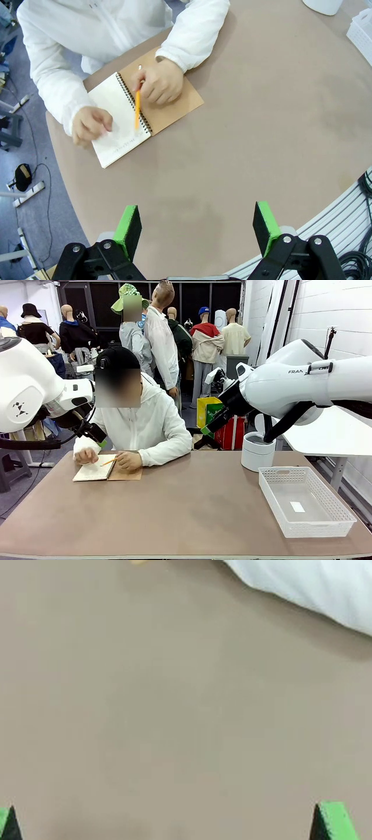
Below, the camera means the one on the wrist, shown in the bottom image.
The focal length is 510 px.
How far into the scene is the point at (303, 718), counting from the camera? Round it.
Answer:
approx. 52 cm
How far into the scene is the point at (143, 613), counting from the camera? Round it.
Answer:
approx. 53 cm
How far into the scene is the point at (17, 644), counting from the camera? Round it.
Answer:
approx. 49 cm
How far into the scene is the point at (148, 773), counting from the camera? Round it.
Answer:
approx. 47 cm
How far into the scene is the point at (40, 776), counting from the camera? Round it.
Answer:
approx. 46 cm
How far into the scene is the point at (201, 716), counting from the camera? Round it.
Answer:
approx. 50 cm
